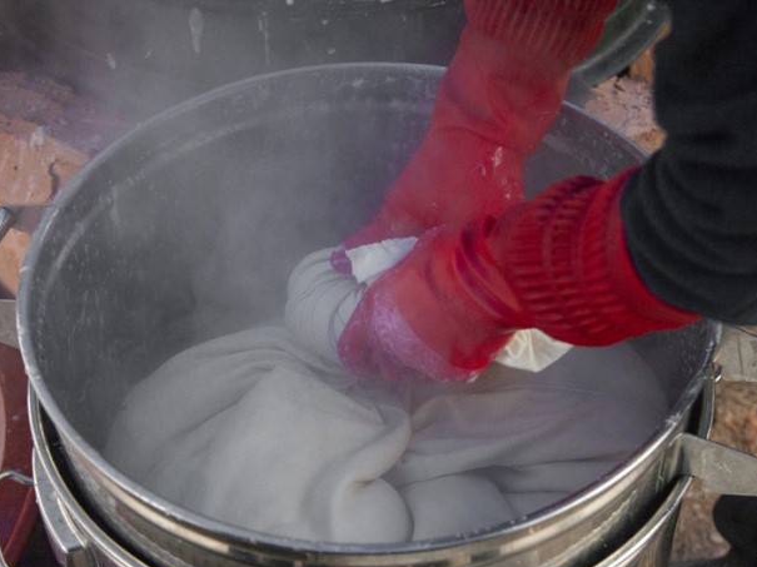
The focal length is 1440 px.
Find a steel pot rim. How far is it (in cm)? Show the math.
Location: (267, 538)
Opposite edges: (21, 268), (632, 473)
Apparent size = sqrt((632 - 21)**2 + (473 - 268)**2) = 644 px
Actual size ~ 38.2 cm
Depth = focal length * actual size / apparent size = 1440 * 38.2 / 644 = 85.4 cm
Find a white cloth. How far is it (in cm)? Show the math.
Location: (374, 431)
Opposite edges: (114, 431), (655, 431)
Apparent size = 655 - 114 = 541 px
Actual size ~ 41.1 cm
Depth = focal length * actual size / apparent size = 1440 * 41.1 / 541 = 109.4 cm
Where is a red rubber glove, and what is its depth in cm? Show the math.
Location: (506, 288)
Opposite edges: (338, 341), (628, 253)
Apparent size = sqrt((628 - 338)**2 + (341 - 253)**2) = 303 px
Actual size ~ 19.0 cm
Depth = focal length * actual size / apparent size = 1440 * 19.0 / 303 = 90.3 cm
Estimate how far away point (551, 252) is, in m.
0.863
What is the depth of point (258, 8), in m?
1.233
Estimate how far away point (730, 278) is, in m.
0.806
